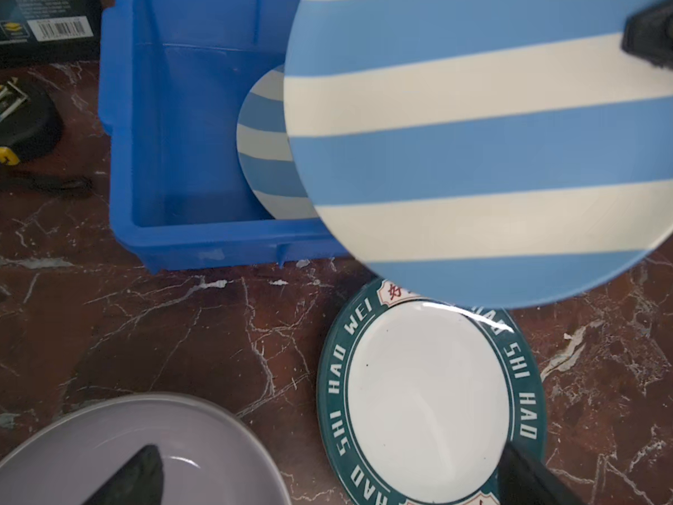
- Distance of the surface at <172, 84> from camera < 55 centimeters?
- Yep.
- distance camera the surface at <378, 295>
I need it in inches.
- 13.1 inches.
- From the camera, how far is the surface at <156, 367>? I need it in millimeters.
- 285 millimeters.
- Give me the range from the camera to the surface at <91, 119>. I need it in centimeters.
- 32.7 centimeters.
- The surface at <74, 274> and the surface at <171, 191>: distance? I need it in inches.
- 3.7 inches.
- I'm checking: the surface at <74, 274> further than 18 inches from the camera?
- Nope.
